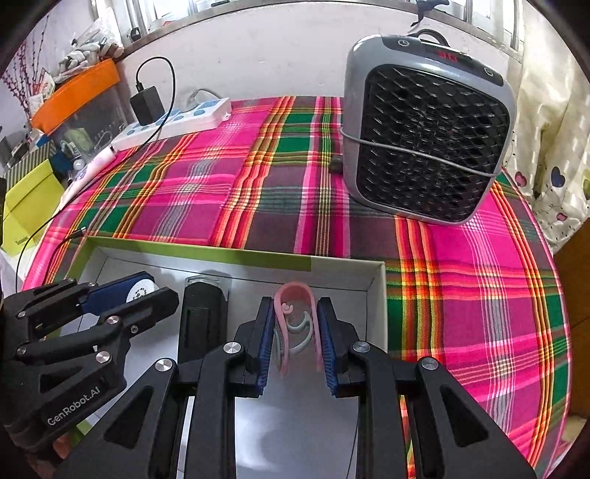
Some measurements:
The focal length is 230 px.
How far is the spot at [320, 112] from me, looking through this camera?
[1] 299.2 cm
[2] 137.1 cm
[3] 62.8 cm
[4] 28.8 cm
[4]
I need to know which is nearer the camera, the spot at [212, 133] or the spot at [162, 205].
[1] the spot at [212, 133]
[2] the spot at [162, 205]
[2]
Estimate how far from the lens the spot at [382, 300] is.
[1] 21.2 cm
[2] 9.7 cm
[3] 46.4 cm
[2]
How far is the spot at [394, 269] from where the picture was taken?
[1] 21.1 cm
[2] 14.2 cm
[2]
